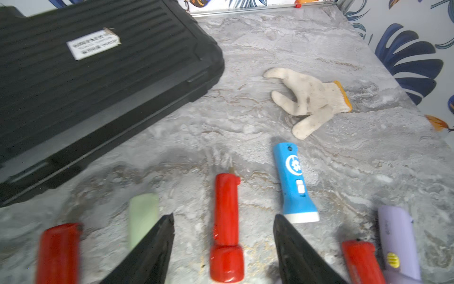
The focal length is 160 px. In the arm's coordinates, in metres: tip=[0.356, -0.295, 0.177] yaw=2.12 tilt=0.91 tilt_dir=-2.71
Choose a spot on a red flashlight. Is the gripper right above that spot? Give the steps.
Red flashlight: pixel (226, 209)
Where the gripper would land: (209, 217)
Error right in the image: about 0.022 m
Error up in the image: about 0.010 m
Image right, in the arm's axes = (cos(yaw), sin(yaw)) = (cos(2.12), sin(2.12)) = (-0.522, 0.853)
Image up, in the arm's axes = (-sin(yaw), cos(yaw)) = (-0.853, -0.522)
Move = error right * image right + error up * image up = 0.022 * (-0.522, 0.853) + 0.010 * (-0.853, -0.522) = (-0.020, 0.014) m
New position = tip + move = (0.356, -0.295) + (-0.020, 0.014) = (0.336, -0.281) m
Length of the move = sqrt((-0.020)^2 + 0.014^2) = 0.024 m
Lined up (within 0.02 m)? 0.024 >= 0.02, so no
